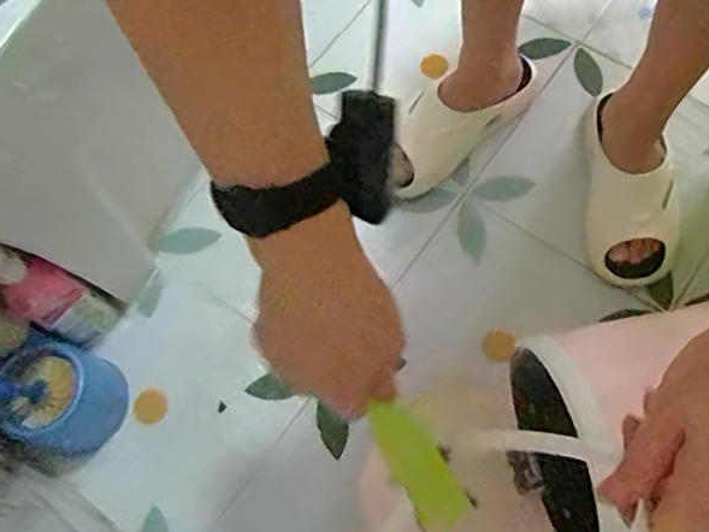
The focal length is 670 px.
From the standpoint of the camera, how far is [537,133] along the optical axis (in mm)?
910

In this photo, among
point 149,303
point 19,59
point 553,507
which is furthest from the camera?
point 149,303

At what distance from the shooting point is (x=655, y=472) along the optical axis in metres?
0.304

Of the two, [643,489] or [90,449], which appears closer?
[643,489]

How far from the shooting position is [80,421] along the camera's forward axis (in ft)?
2.487

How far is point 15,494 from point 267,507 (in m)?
0.253

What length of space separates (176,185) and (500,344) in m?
0.461

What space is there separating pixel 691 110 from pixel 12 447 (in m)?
0.916

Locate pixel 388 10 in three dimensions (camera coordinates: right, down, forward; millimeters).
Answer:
(53, -397, 1041)

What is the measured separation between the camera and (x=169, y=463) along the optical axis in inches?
30.26

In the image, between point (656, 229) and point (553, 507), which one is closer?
point (553, 507)

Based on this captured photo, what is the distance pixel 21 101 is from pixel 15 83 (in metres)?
0.020

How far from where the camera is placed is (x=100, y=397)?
776mm

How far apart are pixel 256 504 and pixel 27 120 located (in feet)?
1.502

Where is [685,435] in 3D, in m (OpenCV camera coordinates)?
(0.153, 0.078, 0.300)

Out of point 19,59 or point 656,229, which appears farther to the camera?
point 656,229

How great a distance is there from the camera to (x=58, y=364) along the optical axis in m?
0.753

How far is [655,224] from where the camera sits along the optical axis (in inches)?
30.82

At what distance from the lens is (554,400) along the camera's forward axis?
68.4 centimetres

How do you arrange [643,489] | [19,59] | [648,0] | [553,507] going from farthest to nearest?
1. [648,0]
2. [553,507]
3. [19,59]
4. [643,489]

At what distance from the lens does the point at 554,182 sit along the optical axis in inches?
35.17

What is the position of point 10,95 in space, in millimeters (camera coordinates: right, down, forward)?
(-281, -140, 571)

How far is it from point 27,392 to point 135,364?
0.119m
